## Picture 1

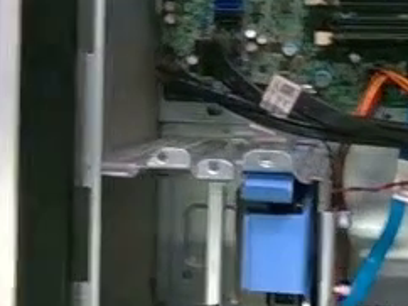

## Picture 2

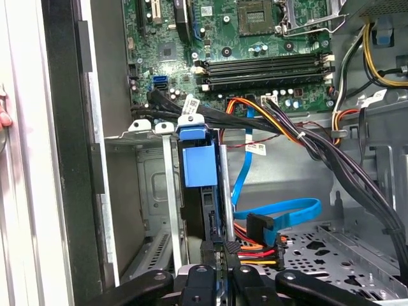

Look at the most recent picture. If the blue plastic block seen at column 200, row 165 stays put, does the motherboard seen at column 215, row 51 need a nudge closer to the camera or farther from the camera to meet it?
Closer.
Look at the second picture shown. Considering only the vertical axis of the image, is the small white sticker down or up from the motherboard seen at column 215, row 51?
Down.
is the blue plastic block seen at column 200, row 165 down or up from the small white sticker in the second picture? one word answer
Down.
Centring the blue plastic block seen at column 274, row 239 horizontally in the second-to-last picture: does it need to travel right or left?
Left.
